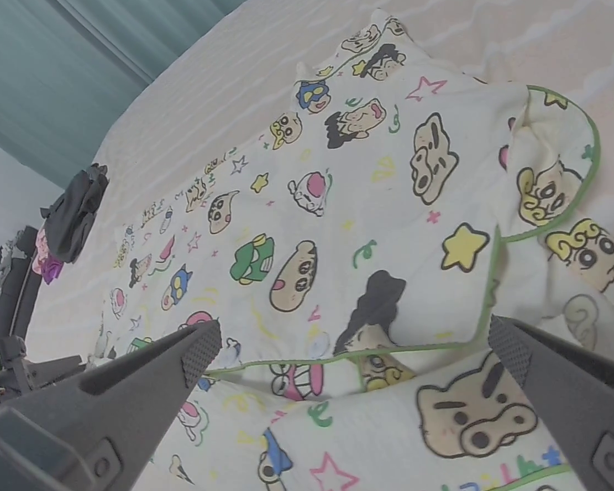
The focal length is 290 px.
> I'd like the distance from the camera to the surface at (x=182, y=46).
Estimated at 128.2 cm.
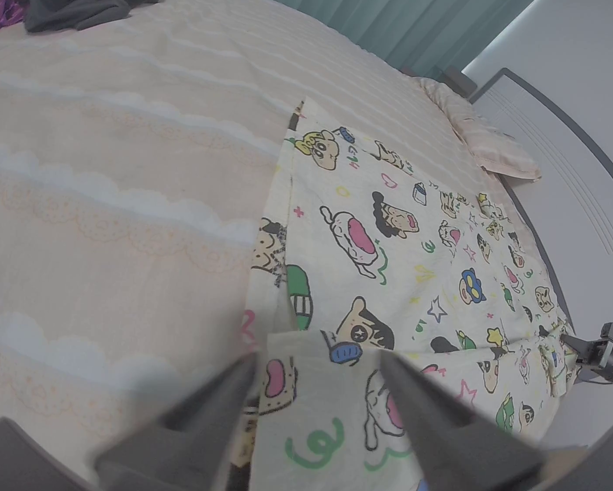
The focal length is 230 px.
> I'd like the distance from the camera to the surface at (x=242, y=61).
Estimated at 21.4 cm.
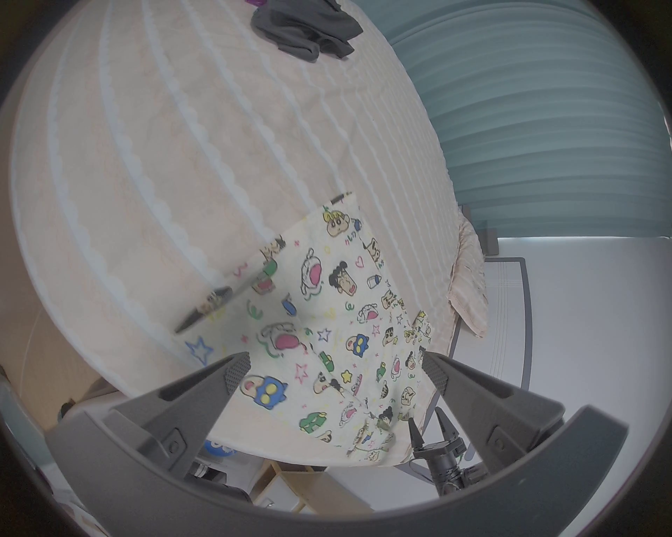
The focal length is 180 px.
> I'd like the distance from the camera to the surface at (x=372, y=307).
Estimated at 33.5 cm.
